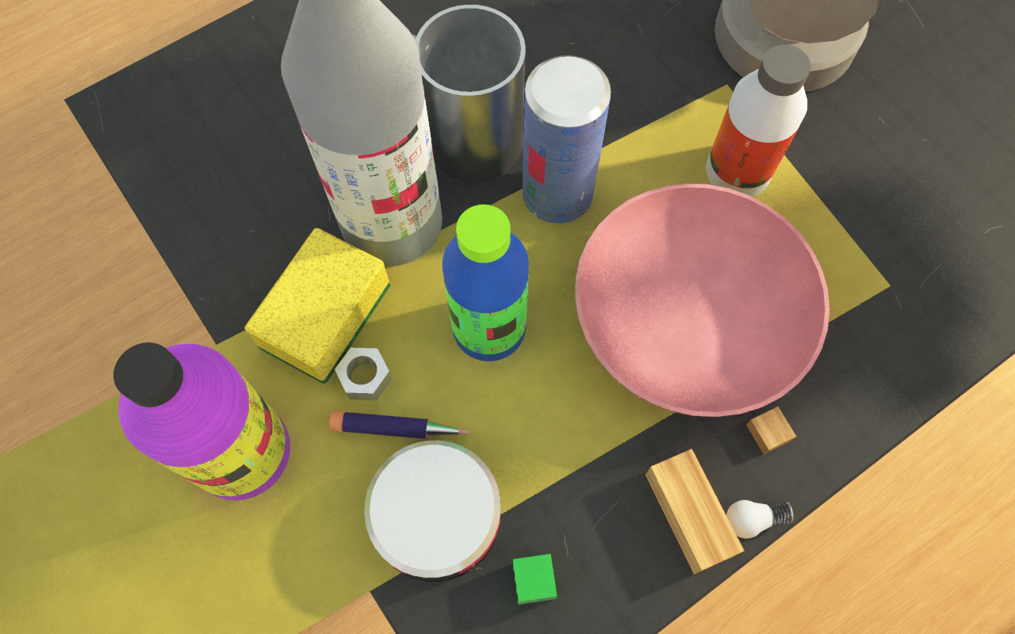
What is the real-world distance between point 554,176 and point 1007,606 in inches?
40.42

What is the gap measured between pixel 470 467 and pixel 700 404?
0.518 feet

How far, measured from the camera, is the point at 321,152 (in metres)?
0.520

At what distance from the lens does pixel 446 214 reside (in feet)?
2.185

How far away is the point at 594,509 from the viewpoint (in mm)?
584

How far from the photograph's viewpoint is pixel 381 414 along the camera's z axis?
60.7 centimetres

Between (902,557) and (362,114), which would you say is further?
(902,557)

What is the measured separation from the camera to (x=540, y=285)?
64.3 cm

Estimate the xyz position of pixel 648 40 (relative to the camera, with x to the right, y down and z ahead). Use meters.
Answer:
(0.115, -0.226, 0.725)

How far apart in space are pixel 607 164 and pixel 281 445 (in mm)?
317

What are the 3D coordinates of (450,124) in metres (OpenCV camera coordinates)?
(-0.039, -0.132, 0.610)

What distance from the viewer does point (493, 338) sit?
0.579 meters

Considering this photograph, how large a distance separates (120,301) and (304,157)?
33.12 inches

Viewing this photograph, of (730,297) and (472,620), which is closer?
(472,620)

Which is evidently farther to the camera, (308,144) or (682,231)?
(682,231)

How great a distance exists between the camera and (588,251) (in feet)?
1.991

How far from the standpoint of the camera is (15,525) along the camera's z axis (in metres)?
0.580
